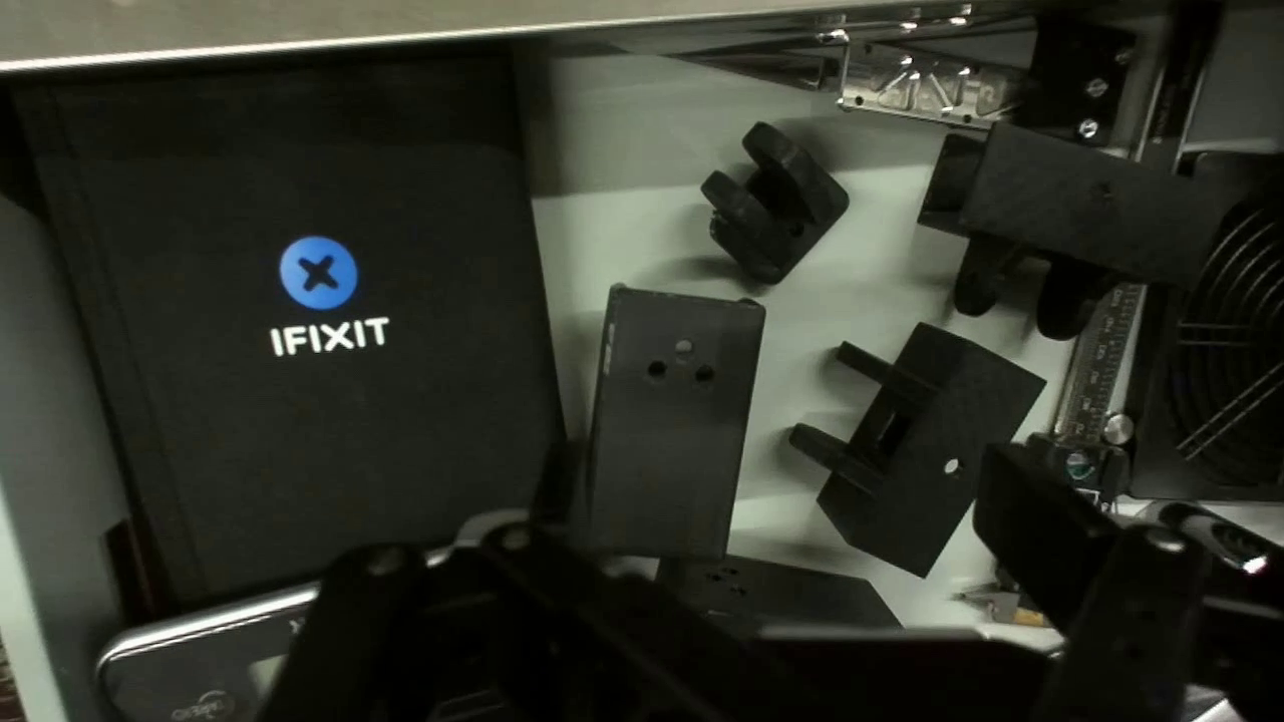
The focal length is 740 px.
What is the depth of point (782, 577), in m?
0.270
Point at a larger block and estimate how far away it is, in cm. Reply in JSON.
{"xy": [1092, 206], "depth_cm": 22.1}
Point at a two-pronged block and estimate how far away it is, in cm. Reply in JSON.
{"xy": [933, 452], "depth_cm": 23.6}
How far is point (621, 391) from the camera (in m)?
0.214
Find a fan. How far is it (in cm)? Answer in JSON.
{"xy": [1233, 330], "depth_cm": 26.6}
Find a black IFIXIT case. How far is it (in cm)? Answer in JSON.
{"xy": [312, 431], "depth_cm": 22.9}
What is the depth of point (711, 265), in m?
0.253
